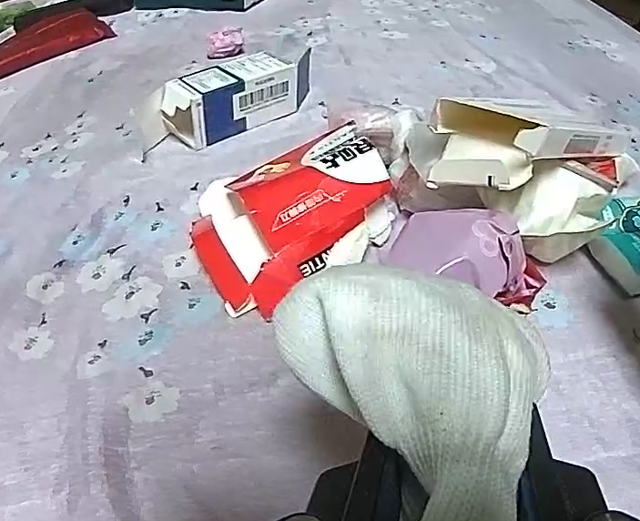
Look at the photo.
What is the distance between the white cloth at (433,390) and the spot at (182,45), measured point to point? (in mm) Reply in plain English.
Answer: Straight-line distance, the white cloth at (433,390) to the spot at (182,45): 454 mm.
How far from the camera would you say the white cloth at (433,390) is? (in mm) Use a full sentence.
Answer: Along the camera's viewing axis, the white cloth at (433,390) is 92 mm out.
Report the depth value at the spot at (182,45). (in mm) Use a full sentence.
Answer: The depth of the spot at (182,45) is 465 mm.
Checking: how far is the spot at (504,514) from the spot at (635,332)? (in mm) Use a full sentence.
Answer: The distance from the spot at (504,514) to the spot at (635,332) is 161 mm.
Quick one: depth of the spot at (452,364)? (in mm) Use a full sentence.
Answer: The spot at (452,364) lies at roughly 93 mm from the camera.
Estimate the camera's range to the spot at (492,339). (in mm) Use a full sentence.
Answer: The spot at (492,339) appears at a camera distance of 99 mm.
